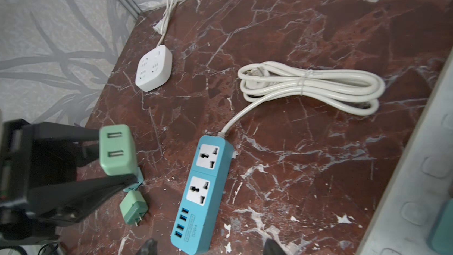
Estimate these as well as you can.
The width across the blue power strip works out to 5.7 cm.
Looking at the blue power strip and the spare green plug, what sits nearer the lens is the blue power strip.
